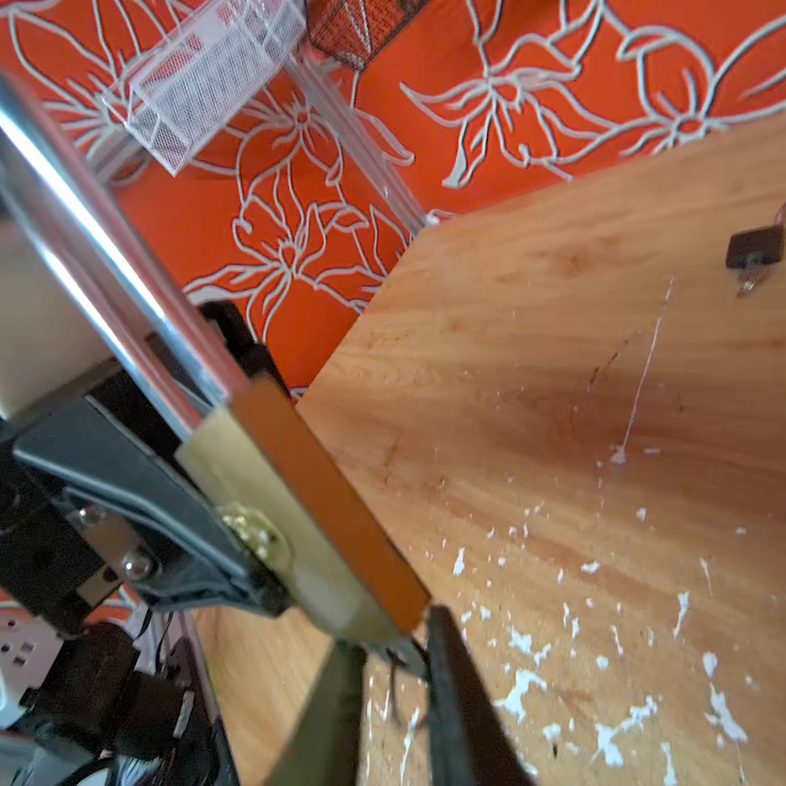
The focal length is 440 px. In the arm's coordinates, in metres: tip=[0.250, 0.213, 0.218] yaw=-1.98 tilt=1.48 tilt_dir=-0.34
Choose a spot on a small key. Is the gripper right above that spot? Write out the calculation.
Small key: at (747, 282)
Where the gripper would land: below the image
Gap right in the image ≈ 0.186 m
Gap up in the image ≈ 0.252 m
Image right, in the arm's axes = (cos(yaw), sin(yaw)) = (cos(-1.98), sin(-1.98)) = (-0.398, -0.917)
Image up, in the arm's axes = (-sin(yaw), cos(yaw)) = (0.917, -0.398)
Move = gap right * image right + gap up * image up = 0.186 * (-0.398, -0.917) + 0.252 * (0.917, -0.398) = (0.157, -0.271) m
Goal = tip + move = (0.250, 0.213) + (0.157, -0.271) = (0.407, -0.058) m
Distance to move = sqrt(0.157^2 + (-0.271)^2) = 0.313 m
Lined up (within 0.02 m)? 0.313 >= 0.02, so no
